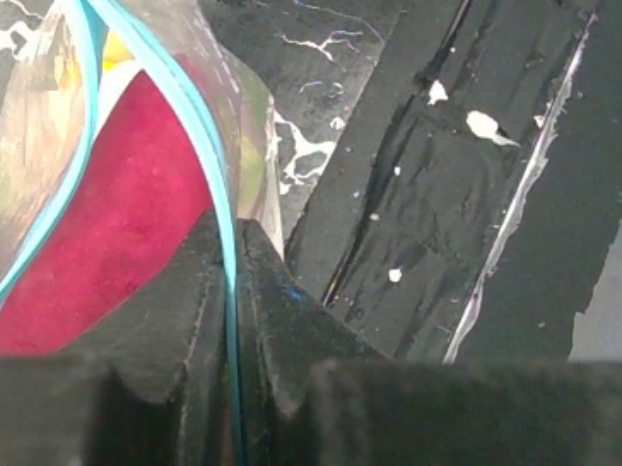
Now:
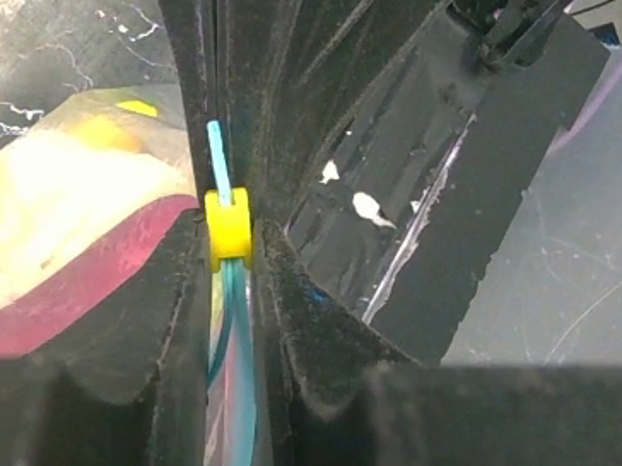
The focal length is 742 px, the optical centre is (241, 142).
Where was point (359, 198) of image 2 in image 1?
[474, 118]
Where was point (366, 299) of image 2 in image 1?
[496, 226]
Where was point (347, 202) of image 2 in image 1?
[460, 123]
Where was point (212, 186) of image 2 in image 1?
moved
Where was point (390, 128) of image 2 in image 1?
[499, 40]
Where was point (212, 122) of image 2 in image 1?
moved
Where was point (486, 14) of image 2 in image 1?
out of view
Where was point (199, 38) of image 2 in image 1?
moved
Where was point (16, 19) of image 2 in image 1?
out of view
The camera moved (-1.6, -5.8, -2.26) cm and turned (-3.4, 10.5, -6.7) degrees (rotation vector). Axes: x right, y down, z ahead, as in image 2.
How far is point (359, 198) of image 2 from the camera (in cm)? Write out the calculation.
In image 1: (474, 118)
Lens distortion: small
With the camera's turn undone = (474, 118) rotated by (3.4, -10.5, 6.7) degrees = (336, 94)
Shift in y = 94 - 198 = -104 px
Pixels from centre = 94 - 142 = -48 px
Depth = (focal length * move down - pixels from centre * move ahead) / shift = (742 * (-5.8) - (-48) * (-2.26)) / (-104) = (-4303.6 - 108.48) / (-104) = -4412.08 / (-104) = 42.4 cm
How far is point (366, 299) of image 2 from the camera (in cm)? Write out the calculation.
In image 1: (496, 226)
Lens distortion: small
With the camera's turn undone = (496, 226) rotated by (3.4, -10.5, 6.7) degrees = (342, 199)
Shift in y = 199 - 299 = -100 px
Pixels from centre = 199 - 142 = 57 px
Depth = (focal length * move down - pixels from centre * move ahead) / shift = (742 * (-5.8) - 57 * (-2.26)) / (-100) = (-4303.6 - (-128.82)) / (-100) = -4174.78 / (-100) = 41.7 cm
